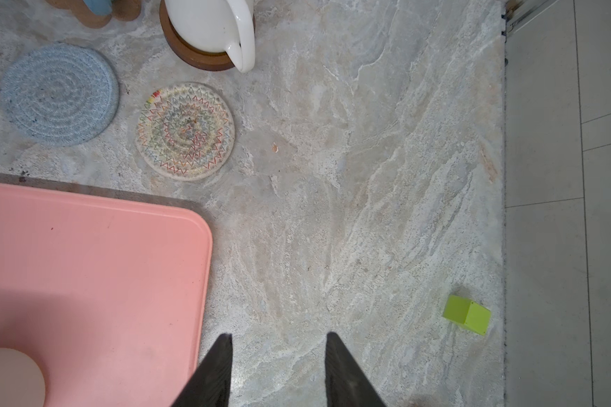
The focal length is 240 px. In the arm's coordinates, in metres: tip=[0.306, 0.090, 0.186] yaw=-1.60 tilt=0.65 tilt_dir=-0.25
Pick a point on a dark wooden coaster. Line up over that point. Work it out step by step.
Dark wooden coaster: at (207, 61)
Spot straight below the gripper: (245, 288)
Offset right in the picture ≈ -0.049 m
Offset up in the picture ≈ 0.242 m
Picture right, in the arm's axes = (cos(yaw), sin(yaw)) = (cos(-1.60), sin(-1.60)) = (-0.029, -1.000)
Picture up, in the arm's axes = (-sin(yaw), cos(yaw)) = (1.000, -0.029)
Move = offset right × picture right + offset up × picture up = -0.049 × (-0.029, -1.000) + 0.242 × (1.000, -0.029) = (0.243, 0.042) m
New position = tip + move = (0.306, 0.090) + (0.243, 0.042) = (0.549, 0.132) m
Length of the move = √(0.243² + 0.042²) = 0.247 m
Lined up before the move (within 0.02 m)? 0.247 ≥ 0.02, so no
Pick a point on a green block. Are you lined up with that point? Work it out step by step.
Green block: at (464, 312)
Spot straight below the gripper: (245, 288)
Offset right in the picture ≈ 0.258 m
Offset up in the picture ≈ -0.030 m
Picture right, in the arm's axes = (cos(yaw), sin(yaw)) = (cos(-1.60), sin(-1.60)) = (-0.029, -1.000)
Picture up, in the arm's axes = (-sin(yaw), cos(yaw)) = (1.000, -0.029)
Move = offset right × picture right + offset up × picture up = 0.258 × (-0.029, -1.000) + (-0.030) × (1.000, -0.029) = (-0.037, -0.257) m
New position = tip + move = (0.306, 0.090) + (-0.037, -0.257) = (0.269, -0.167) m
Length of the move = √((-0.037)² + (-0.257)²) = 0.260 m
Lined up (within 0.02 m)? 0.260 ≥ 0.02, so no
